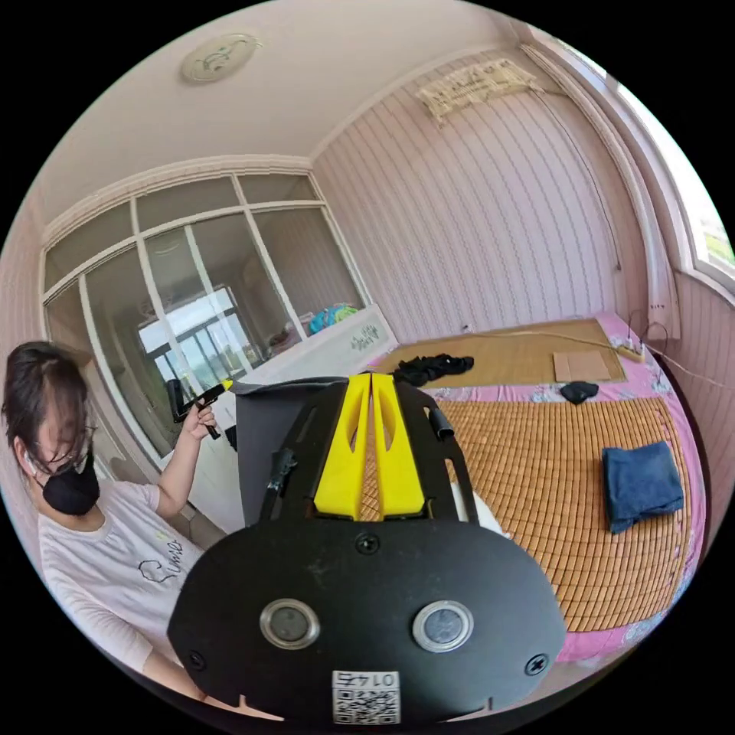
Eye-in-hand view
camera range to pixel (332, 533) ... 5 cm
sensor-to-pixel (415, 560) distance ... 4 cm
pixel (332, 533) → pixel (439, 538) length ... 3 cm
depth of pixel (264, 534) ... 4 cm
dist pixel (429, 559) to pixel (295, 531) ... 3 cm
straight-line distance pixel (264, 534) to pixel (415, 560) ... 4 cm
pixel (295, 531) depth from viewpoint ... 5 cm
